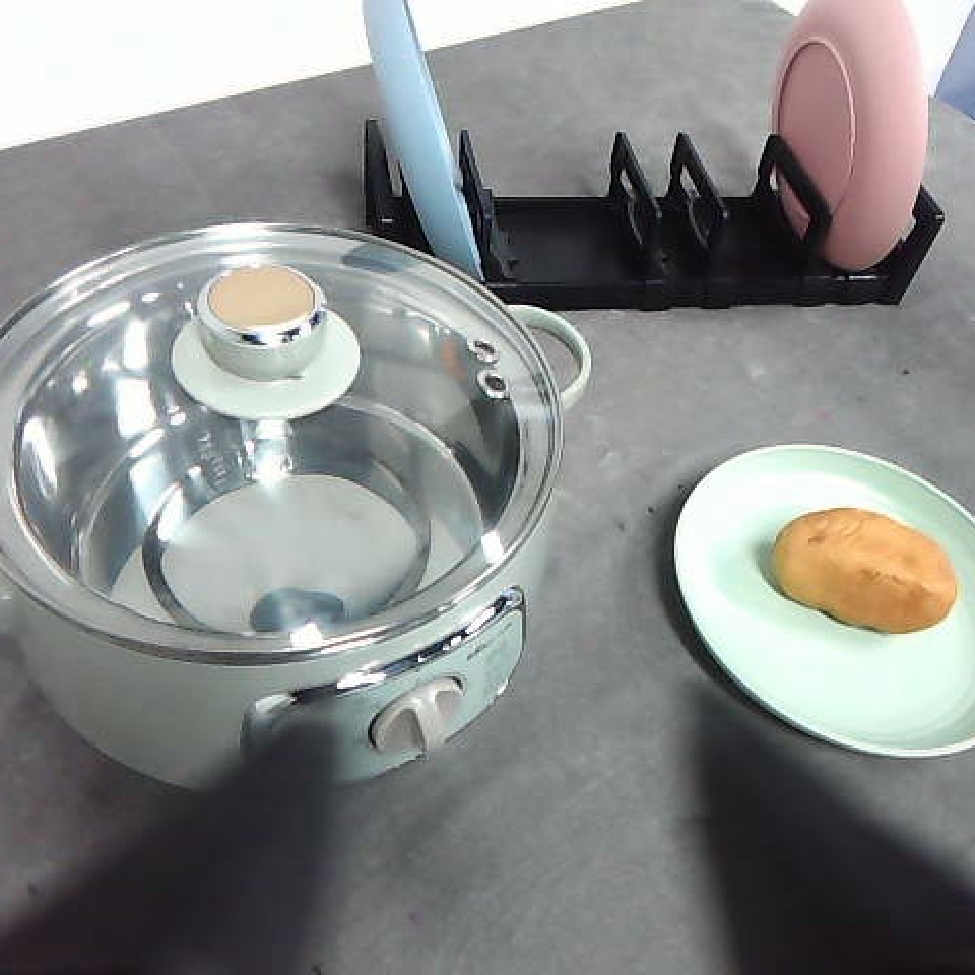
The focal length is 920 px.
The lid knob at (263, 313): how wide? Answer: 4.4 centimetres.
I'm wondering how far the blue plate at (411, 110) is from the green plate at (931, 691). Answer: 42.4 centimetres.
